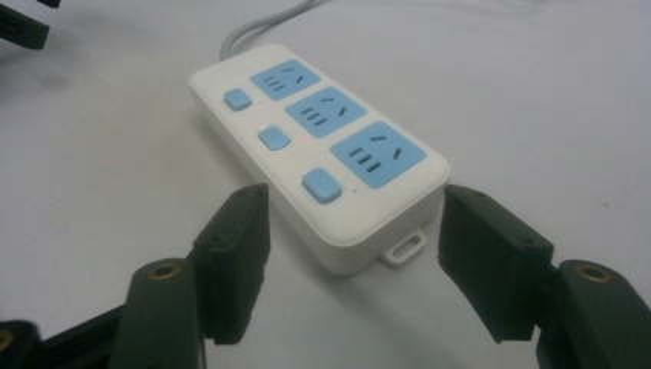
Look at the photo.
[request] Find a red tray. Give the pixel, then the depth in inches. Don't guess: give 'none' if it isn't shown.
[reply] none
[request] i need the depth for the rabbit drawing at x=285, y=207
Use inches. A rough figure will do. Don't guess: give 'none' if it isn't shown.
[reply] none
[request] Next: the power strip at x=323, y=146 or point x=558, y=62, which is closer to the camera? Don't guess: give 'none' if it isn't shown.
[reply] power strip at x=323, y=146
